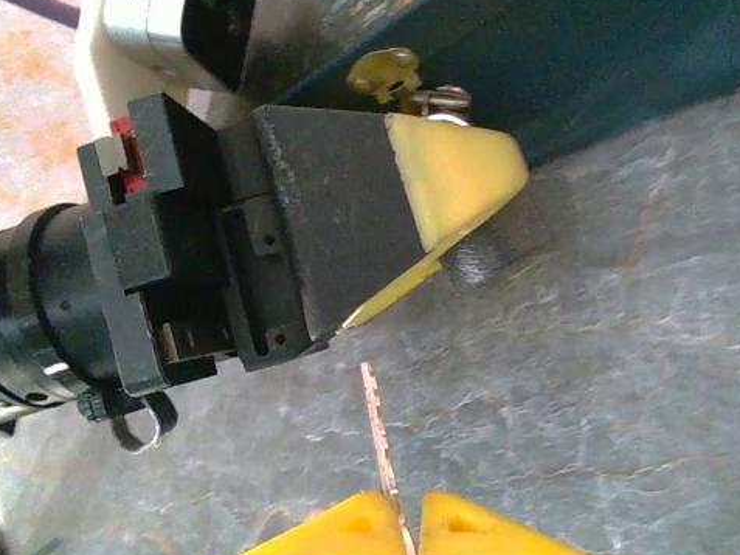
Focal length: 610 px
Q1. distance camera the point at [686, 337]
I need it in m.
A1. 0.146 m

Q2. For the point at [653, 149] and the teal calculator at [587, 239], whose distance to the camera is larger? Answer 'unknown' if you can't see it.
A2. unknown

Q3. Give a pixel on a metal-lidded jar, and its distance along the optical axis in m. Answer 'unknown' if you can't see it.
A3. unknown

Q4. Find a blue box and give the pixel. Answer 'unknown' if you can't see it.
A4. [613, 24]

